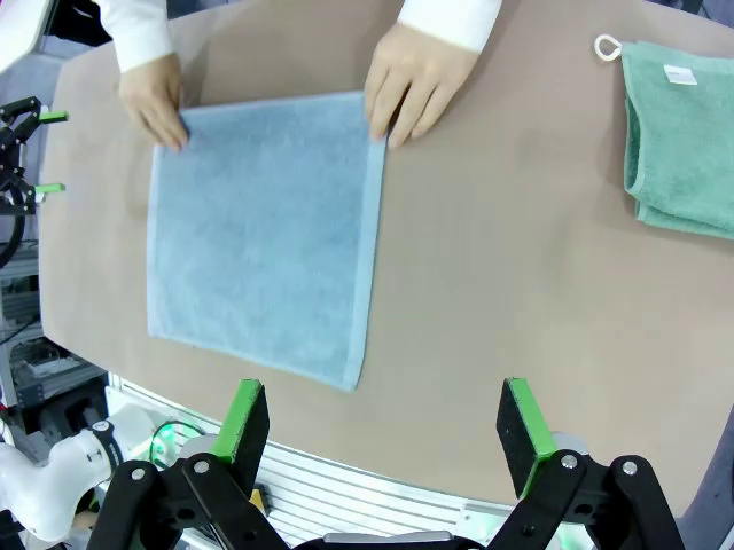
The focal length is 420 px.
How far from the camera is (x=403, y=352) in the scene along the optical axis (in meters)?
0.448

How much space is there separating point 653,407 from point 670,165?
25.2 cm

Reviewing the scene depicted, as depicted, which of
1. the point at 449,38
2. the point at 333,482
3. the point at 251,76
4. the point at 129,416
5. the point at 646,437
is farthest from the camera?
the point at 129,416

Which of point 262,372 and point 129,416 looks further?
point 129,416

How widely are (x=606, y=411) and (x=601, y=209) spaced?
21.3cm

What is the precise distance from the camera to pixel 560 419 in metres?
0.398

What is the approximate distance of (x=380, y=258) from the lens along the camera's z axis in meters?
0.444

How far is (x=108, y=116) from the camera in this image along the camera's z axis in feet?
1.871

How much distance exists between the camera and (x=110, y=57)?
1.845ft

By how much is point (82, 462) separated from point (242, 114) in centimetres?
66.8

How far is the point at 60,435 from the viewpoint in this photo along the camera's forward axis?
1555 mm

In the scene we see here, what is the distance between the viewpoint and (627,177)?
0.332 m

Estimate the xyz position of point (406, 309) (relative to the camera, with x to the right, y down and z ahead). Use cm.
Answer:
(4.0, 2.8, 44.1)

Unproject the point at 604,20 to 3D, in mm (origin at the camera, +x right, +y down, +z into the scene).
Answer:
(254, -284, 330)

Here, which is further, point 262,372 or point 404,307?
point 262,372

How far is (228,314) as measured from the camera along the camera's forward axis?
1.704ft

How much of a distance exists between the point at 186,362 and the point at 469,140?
47.8cm
